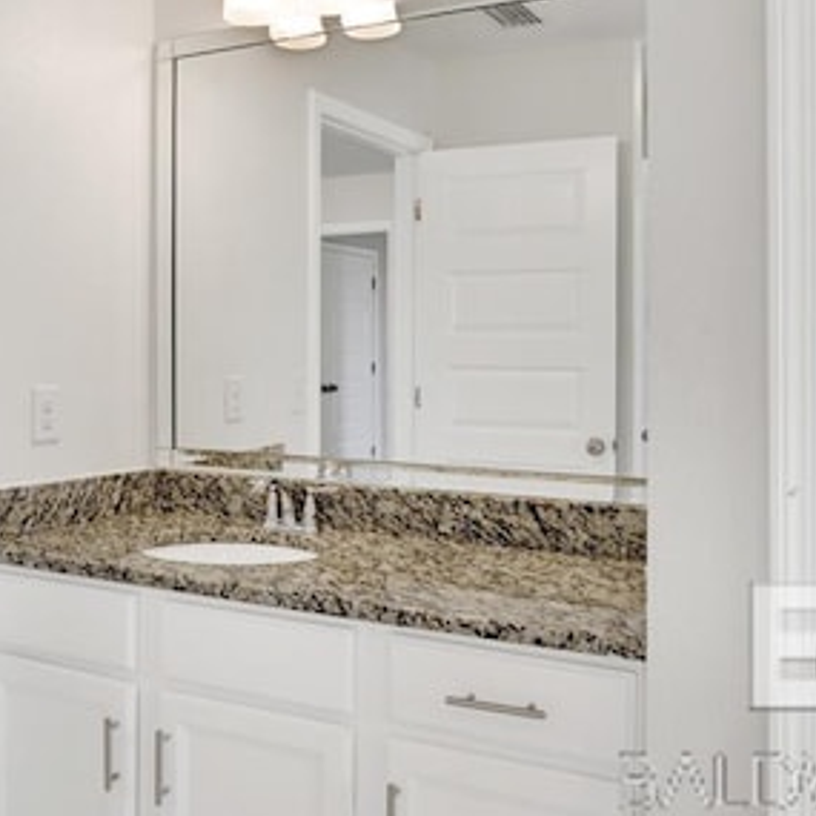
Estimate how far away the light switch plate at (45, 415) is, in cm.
232.4
